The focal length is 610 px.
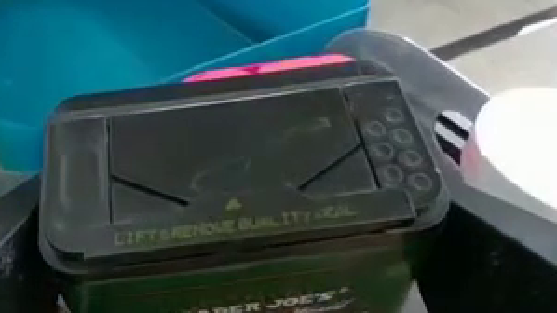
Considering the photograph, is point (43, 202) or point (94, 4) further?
point (94, 4)

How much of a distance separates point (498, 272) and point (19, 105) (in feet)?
0.957

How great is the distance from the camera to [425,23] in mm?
2167

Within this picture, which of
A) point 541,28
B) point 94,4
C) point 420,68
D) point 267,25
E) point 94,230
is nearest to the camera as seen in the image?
point 94,230

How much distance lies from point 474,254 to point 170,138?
0.045 meters

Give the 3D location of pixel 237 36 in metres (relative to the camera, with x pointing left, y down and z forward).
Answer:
(0.027, -0.078, 0.387)

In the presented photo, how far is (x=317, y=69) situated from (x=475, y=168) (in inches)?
2.50

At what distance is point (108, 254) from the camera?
7.8cm

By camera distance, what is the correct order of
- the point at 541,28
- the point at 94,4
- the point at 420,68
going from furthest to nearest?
the point at 541,28 → the point at 94,4 → the point at 420,68

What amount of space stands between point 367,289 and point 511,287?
0.071ft

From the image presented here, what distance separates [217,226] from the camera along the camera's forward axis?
0.268ft

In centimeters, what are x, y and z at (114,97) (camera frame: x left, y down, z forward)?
(2.6, -0.9, 9.2)

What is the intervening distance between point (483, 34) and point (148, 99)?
219.2 cm

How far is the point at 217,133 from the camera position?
0.293 ft

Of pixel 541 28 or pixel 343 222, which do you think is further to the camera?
pixel 541 28

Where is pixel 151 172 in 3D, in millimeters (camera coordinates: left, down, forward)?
(18, 2, 85)

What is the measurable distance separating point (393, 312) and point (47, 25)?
34.6cm

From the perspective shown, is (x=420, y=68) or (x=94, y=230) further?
(x=420, y=68)

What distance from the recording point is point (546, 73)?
6.474 feet

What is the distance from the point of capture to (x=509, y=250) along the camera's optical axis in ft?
0.270

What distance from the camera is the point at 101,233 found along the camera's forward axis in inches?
3.12

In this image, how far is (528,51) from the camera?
6.788 ft

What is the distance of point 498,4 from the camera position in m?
2.301
